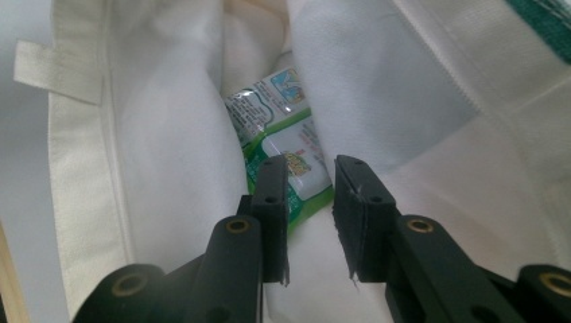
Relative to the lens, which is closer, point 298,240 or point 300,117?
point 298,240

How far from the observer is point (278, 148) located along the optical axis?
0.574ft

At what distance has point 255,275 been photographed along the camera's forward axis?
5.1cm

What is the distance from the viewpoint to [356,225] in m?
0.08

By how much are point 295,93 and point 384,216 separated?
0.470 feet

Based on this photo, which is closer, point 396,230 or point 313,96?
point 396,230

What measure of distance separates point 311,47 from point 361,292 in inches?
5.07

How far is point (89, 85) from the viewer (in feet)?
0.53

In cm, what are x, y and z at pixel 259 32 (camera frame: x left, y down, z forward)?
(2.1, -10.6, 24.2)

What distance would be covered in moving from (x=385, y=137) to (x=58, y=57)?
0.17m

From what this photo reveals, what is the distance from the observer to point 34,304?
18.0 centimetres

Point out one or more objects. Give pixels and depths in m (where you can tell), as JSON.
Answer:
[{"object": "bag", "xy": [406, 101]}, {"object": "packet", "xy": [279, 128], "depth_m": 0.183}]

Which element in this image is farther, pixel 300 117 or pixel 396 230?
pixel 300 117

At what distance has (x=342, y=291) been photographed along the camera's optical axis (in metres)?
0.15

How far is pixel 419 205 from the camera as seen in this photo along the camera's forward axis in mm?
126

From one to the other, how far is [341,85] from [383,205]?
89 millimetres

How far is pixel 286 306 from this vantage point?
0.15 metres

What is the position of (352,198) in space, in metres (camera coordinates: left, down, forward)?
(-0.018, 0.010, 0.080)
